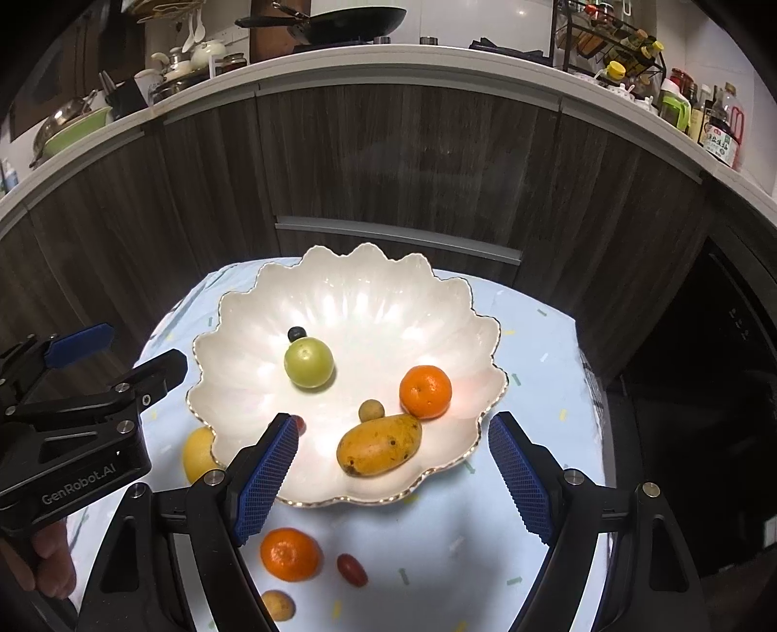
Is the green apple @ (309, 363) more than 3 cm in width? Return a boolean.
True

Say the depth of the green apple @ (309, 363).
26.1 cm

